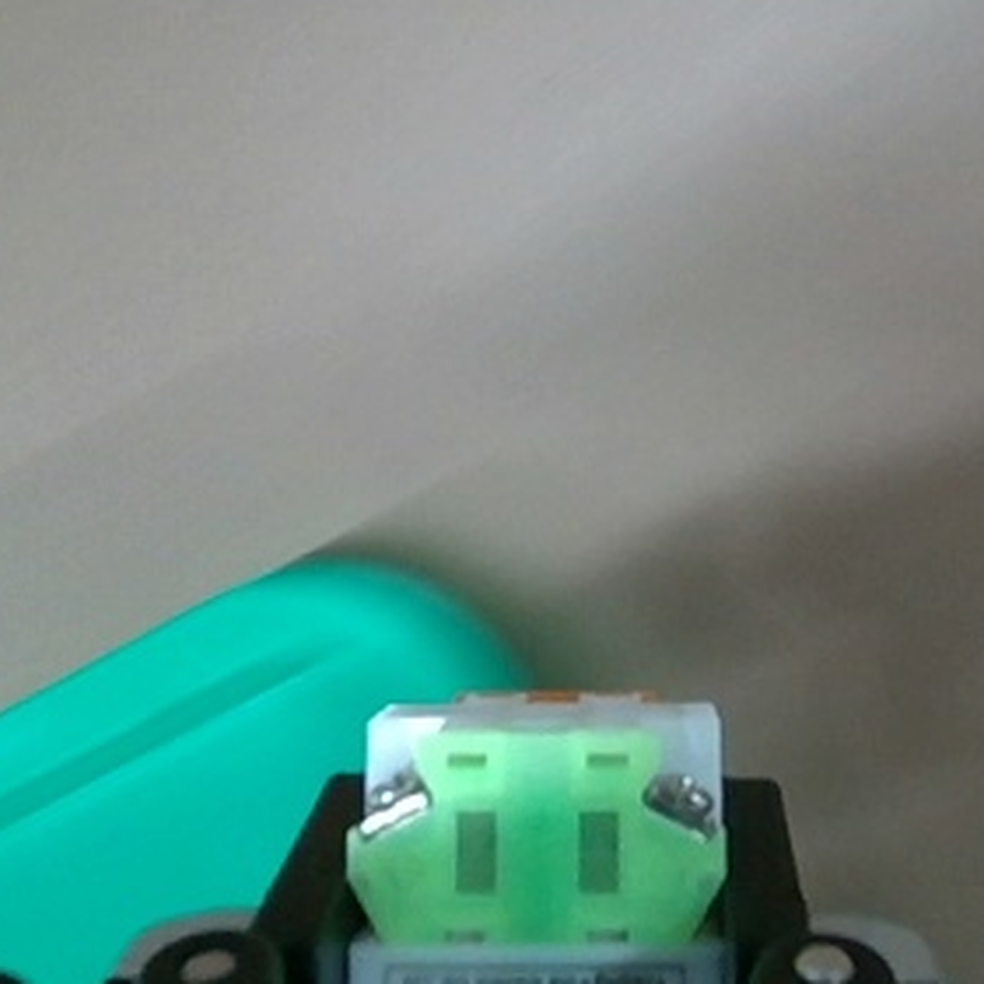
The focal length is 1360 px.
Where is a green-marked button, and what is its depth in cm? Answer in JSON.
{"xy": [544, 824], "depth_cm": 13.5}
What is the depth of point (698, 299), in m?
0.252
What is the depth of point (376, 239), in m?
0.260
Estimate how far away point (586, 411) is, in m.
0.259
